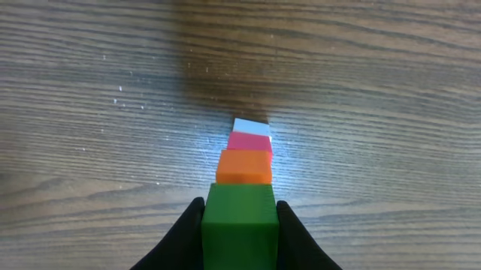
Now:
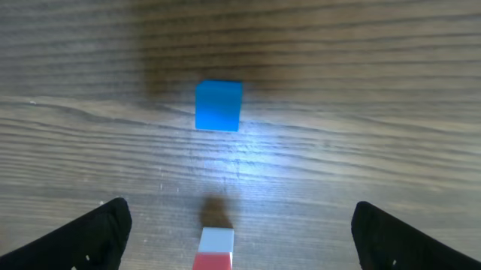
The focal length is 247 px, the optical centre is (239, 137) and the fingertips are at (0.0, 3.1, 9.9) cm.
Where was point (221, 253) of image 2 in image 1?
[259, 134]
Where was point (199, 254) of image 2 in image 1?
[235, 132]
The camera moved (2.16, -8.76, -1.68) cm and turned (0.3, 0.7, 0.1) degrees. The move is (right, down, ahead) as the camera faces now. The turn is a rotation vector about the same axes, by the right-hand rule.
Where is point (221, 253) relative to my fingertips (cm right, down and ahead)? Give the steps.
In image 1: (259, 134)
Lens distortion: small
Without the rotation = (259, 134) rotated by (-0.3, -0.7, -0.1) degrees = (256, 135)
Disparity in y = 135 − 253 = -118 px
Pixels from centre = 135 − 137 = -2 px
Depth = (focal length × move down − pixels from centre × move ahead) / disparity = (247 × (-8.76) − (-2) × (-1.68)) / (-118) = (-2163.72 − 3.36) / (-118) = -2167.08 / (-118) = 18.4 cm
Right of the camera = (x − centre x) × depth / focal length = (221 − 239) × 18.4 / 247 = -1.3 cm
Down from the camera = (y − centre y) × depth / focal length = (253 − 137) × 18.4 / 247 = 8.6 cm
Offset = (right, down, depth) − fingertips = (-1.3, 8.6, 18.4) − (0.0, 3.1, 9.9) = (-1.3, 5.5, 8.5) cm
Would closing now pinch that exact spot? no
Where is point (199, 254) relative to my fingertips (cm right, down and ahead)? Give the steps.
In image 1: (235, 132)
Lens distortion: small
Without the rotation = (235, 132) rotated by (-0.3, -0.7, -0.1) degrees = (232, 133)
Disparity in y = 133 − 254 = -121 px
Pixels from centre = 133 − 137 = -4 px
Depth = (focal length × move down − pixels from centre × move ahead) / disparity = (247 × (-8.76) − (-4) × (-1.68)) / (-121) = (-2163.72 − 6.72) / (-121) = -2170.44 / (-121) = 17.9 cm
Right of the camera = (x − centre x) × depth / focal length = (199 − 239) × 17.9 / 247 = -2.9 cm
Down from the camera = (y − centre y) × depth / focal length = (254 − 137) × 17.9 / 247 = 8.5 cm
Offset = (right, down, depth) − fingertips = (-2.9, 8.5, 17.9) − (0.0, 3.1, 9.9) = (-2.9, 5.4, 8.0) cm
Would closing now pinch that exact spot? no
